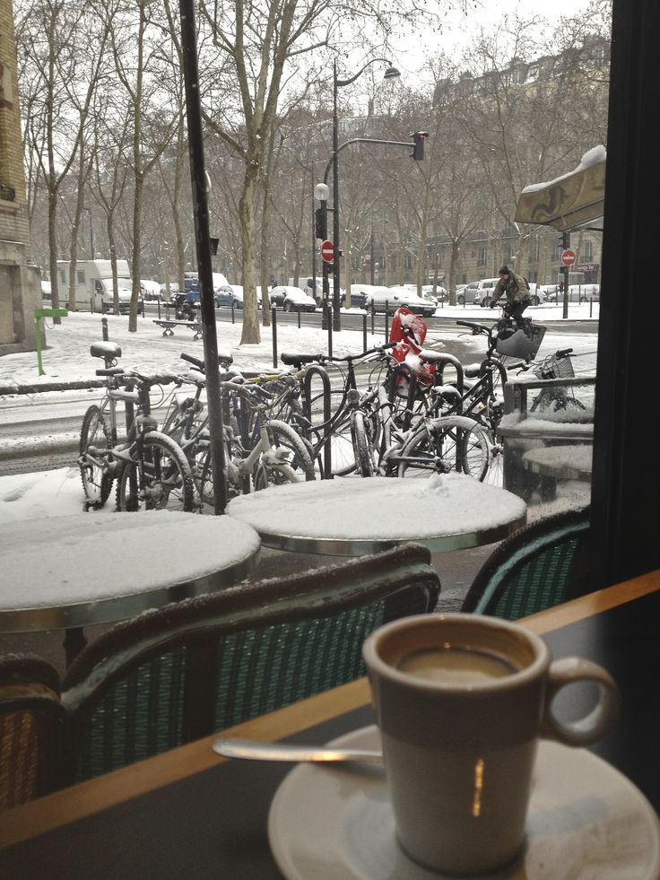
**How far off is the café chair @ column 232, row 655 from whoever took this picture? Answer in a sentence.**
Relative to the camera, the café chair @ column 232, row 655 sits at a depth of 1.43 m.

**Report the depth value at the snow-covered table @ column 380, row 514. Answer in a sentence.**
The camera sees the snow-covered table @ column 380, row 514 at a depth of 2.17 m.

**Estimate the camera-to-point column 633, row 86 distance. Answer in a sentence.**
The distance between the lens and point column 633, row 86 is 1.70 m.

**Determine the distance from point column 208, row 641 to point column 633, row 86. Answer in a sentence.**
From point column 208, row 641 to point column 633, row 86 it is 0.98 m.

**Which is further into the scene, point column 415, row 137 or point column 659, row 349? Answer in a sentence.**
Between point column 415, row 137 and point column 659, row 349, the more distant from the lens is point column 415, row 137.

